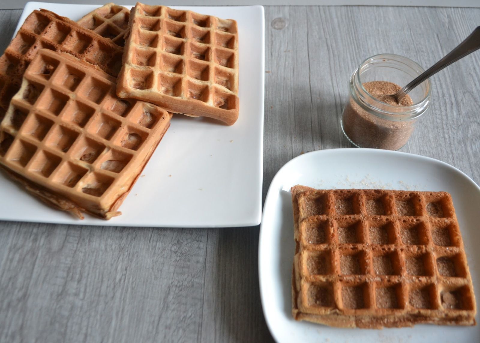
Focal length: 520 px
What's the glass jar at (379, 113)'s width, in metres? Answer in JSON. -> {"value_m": 0.064}
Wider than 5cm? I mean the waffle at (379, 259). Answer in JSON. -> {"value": true}
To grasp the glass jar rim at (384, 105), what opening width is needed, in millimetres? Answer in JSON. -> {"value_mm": 64}
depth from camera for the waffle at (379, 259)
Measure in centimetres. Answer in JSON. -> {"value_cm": 38.8}
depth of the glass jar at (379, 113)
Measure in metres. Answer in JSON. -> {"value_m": 0.430}
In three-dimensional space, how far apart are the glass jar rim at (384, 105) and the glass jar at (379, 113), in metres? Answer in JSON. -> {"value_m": 0.010}
